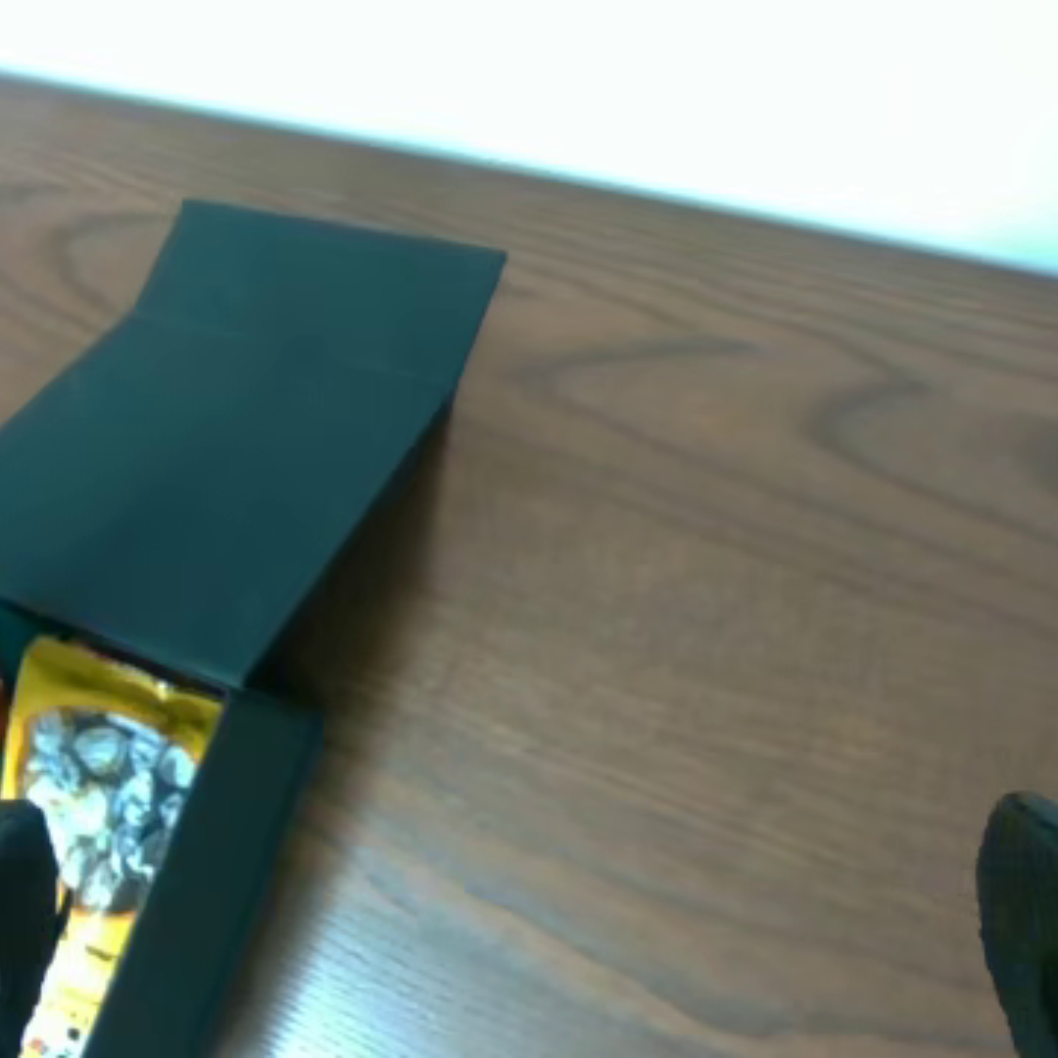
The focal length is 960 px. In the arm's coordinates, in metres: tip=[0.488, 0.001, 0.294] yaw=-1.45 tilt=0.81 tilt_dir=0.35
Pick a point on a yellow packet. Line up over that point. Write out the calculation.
Yellow packet: pixel (110, 730)
Spot straight below the gripper: (686, 880)
Gap right in the image ~ -0.221 m
Gap up in the image ~ 0.054 m
Image right, in the arm's axes = (cos(yaw), sin(yaw)) = (cos(-1.45), sin(-1.45)) = (0.121, -0.993)
Image up, in the arm's axes = (-sin(yaw), cos(yaw)) = (0.993, 0.121)
Move = gap right * image right + gap up * image up = -0.221 * (0.121, -0.993) + 0.054 * (0.993, 0.121) = (0.027, 0.226) m
Target = tip + move = (0.488, 0.001) + (0.027, 0.226) = (0.515, 0.227) m
Distance to move = sqrt(0.027**2 + 0.226**2) = 0.228 m
Lined up before moving (within 0.02 m)? 0.228 >= 0.02, so no
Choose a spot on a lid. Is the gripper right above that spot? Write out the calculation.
Lid: pixel (154, 509)
Spot straight below the gripper: (686, 880)
Gap right in the image ~ -0.217 m
Gap up in the image ~ 0.150 m
Image right, in the arm's axes = (cos(yaw), sin(yaw)) = (cos(-1.45), sin(-1.45)) = (0.121, -0.993)
Image up, in the arm's axes = (-sin(yaw), cos(yaw)) = (0.993, 0.121)
Move = gap right * image right + gap up * image up = -0.217 * (0.121, -0.993) + 0.150 * (0.993, 0.121) = (0.123, 0.234) m
Target = tip + move = (0.488, 0.001) + (0.123, 0.234) = (0.611, 0.235) m
Distance to move = sqrt(0.123**2 + 0.234**2) = 0.264 m
Lined up (within 0.02 m)? 0.264 >= 0.02, so no
